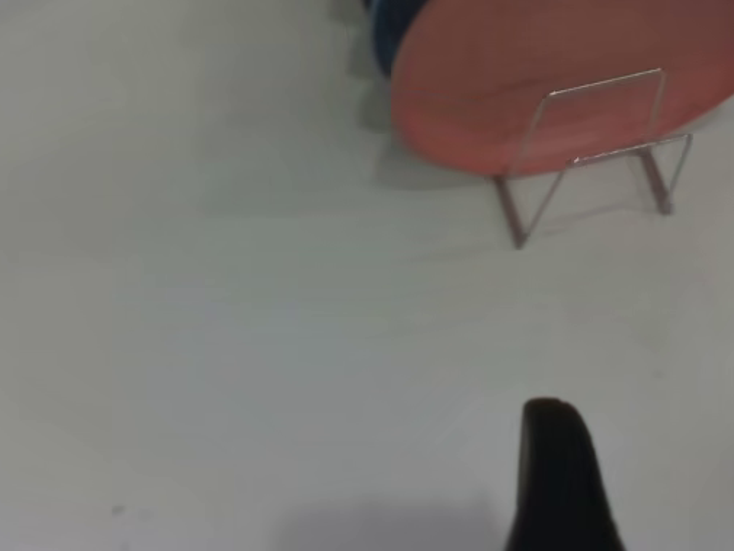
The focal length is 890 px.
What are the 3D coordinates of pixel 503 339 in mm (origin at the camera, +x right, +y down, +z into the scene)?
(75, 35, 484)

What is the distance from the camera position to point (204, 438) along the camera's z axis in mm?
484

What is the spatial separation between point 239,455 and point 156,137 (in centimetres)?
19.4

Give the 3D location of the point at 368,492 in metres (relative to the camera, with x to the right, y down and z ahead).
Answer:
(0.001, 0.114, 0.469)

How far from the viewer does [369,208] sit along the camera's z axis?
510 millimetres

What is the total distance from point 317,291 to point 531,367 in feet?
0.410

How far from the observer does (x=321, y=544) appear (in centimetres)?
46.5

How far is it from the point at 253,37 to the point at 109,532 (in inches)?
11.61

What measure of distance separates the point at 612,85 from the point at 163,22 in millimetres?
273

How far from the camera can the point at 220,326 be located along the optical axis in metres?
0.499

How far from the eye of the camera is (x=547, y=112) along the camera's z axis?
0.477 meters

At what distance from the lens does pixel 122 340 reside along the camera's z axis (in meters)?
0.501

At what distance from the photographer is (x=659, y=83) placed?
46.3 centimetres

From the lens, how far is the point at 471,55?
421 millimetres

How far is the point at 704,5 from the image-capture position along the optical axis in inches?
16.39

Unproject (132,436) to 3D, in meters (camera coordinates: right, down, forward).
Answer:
(-0.125, 0.087, 0.487)

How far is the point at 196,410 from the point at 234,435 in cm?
2.5

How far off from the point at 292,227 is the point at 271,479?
0.459ft
